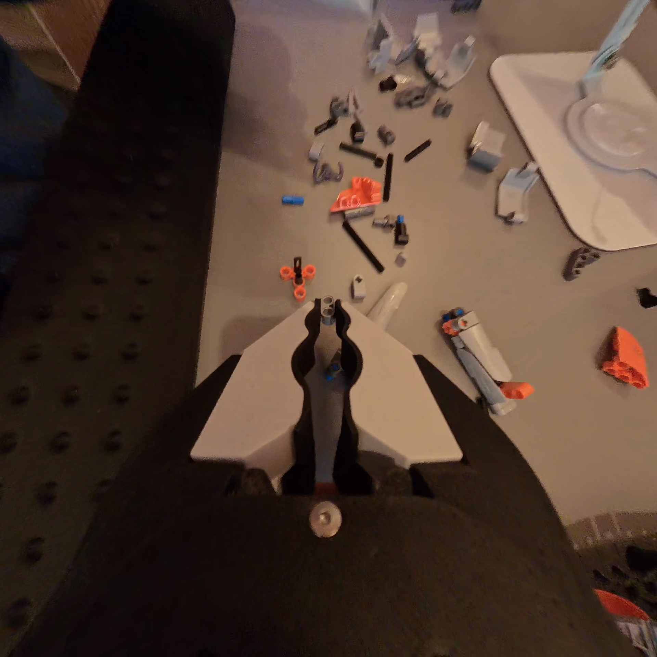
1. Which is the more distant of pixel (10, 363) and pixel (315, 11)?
Pixel (315, 11)
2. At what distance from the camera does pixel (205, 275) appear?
179 millimeters
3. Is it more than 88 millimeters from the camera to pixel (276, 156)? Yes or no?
Yes
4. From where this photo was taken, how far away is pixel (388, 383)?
84 millimeters
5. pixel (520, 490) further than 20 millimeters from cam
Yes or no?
Yes
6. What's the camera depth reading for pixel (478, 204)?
225 millimeters
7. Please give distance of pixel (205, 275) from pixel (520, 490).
184 millimeters
